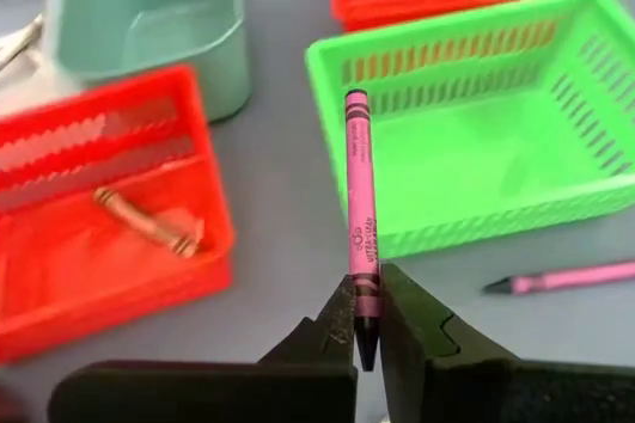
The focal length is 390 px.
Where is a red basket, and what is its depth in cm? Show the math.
Location: (44, 274)
Endpoints: (27, 111), (94, 332)
Apparent span = sqrt((94 - 27)^2 + (332 - 111)^2) = 231 px
Real span: about 11.2 cm
Distance = focal length * real span / apparent span = 390 * 11.2 / 231 = 18.9 cm
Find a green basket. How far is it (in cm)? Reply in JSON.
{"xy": [531, 100], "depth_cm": 22.9}
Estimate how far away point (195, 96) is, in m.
0.183
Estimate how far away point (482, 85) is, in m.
0.225
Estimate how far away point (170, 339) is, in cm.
18.4
